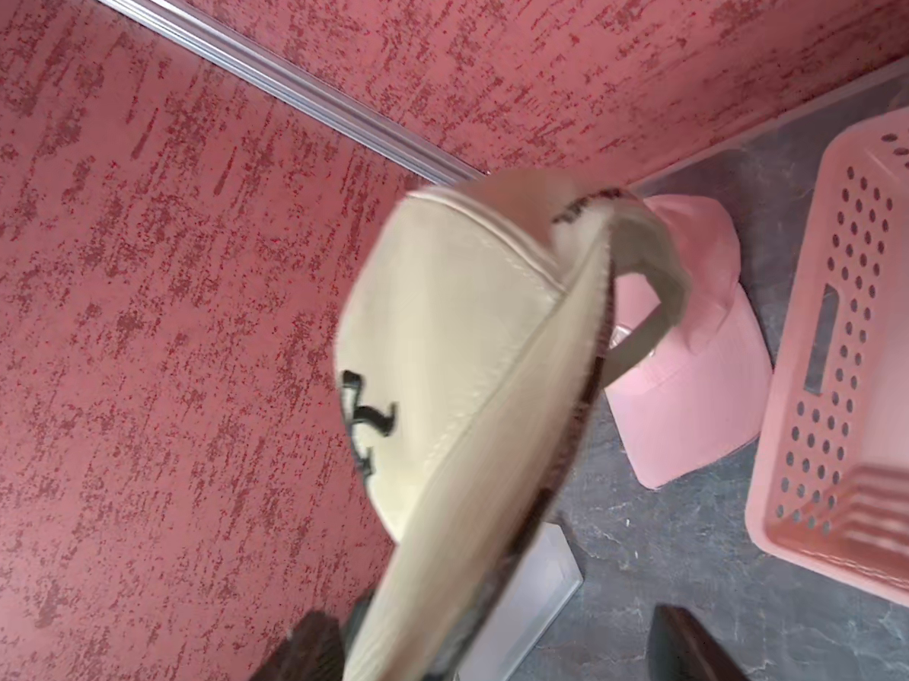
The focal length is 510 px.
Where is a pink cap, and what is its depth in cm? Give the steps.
Location: (687, 403)
Edge pixels: (668, 482), (724, 210)
Span in the image = sqrt((724 - 668)^2 + (482 - 210)^2) = 278 px
True span ≈ 23.9 cm
Depth = focal length * true span / span in the image = 510 * 23.9 / 278 = 43.8 cm
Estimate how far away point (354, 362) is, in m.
0.20
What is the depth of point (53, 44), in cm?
55.2
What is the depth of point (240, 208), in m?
0.63
